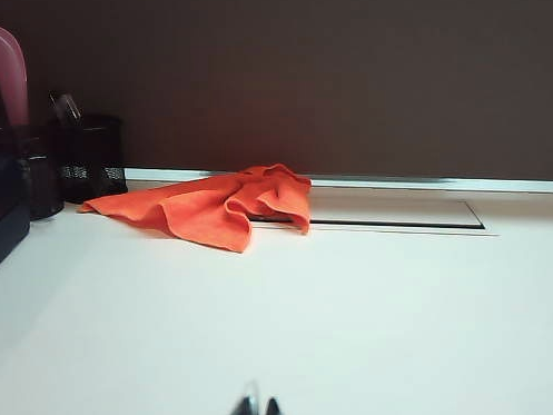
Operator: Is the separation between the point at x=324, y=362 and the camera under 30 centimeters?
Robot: no
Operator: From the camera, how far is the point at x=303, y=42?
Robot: Maybe 64.7 centimeters.
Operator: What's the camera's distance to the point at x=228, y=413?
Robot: About 33.3 centimeters.
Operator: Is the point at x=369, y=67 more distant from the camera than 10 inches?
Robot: yes
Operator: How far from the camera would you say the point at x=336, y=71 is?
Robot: 65.8 centimeters.
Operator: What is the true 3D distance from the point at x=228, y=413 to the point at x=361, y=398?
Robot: Just about 9.0 centimeters.
